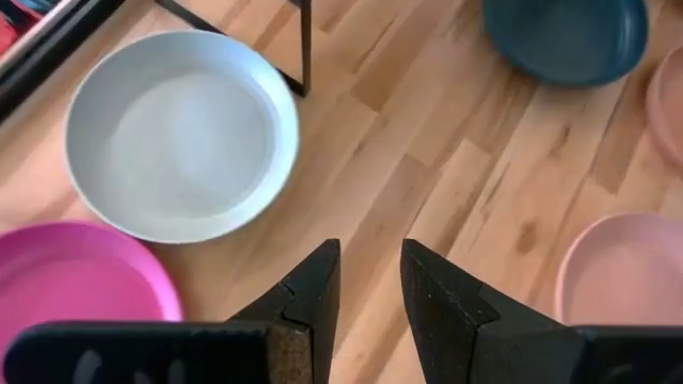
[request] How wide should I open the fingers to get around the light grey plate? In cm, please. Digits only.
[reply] 19.6
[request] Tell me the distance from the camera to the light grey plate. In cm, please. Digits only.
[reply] 32.3
